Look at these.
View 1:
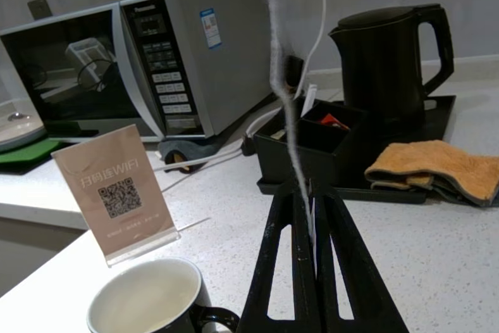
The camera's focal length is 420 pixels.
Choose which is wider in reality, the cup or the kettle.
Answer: The kettle
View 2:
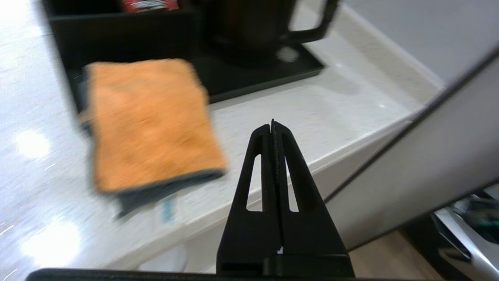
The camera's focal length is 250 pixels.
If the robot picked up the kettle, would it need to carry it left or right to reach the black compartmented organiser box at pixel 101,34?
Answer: Left
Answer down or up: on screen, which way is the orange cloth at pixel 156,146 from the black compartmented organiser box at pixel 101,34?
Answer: Down
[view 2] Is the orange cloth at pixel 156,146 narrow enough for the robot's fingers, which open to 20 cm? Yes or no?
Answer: Yes
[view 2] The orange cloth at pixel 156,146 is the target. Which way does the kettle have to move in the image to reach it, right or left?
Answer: Left
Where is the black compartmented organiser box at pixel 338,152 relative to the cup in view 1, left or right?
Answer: Right
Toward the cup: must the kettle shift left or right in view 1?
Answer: Left
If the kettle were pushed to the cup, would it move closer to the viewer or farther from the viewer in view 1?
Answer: Closer
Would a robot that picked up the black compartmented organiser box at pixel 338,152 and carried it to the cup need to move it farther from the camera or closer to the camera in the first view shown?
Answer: Closer
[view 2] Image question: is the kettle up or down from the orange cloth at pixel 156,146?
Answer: Up
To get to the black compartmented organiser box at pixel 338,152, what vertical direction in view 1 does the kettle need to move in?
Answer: Down
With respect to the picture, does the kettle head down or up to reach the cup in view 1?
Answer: Down
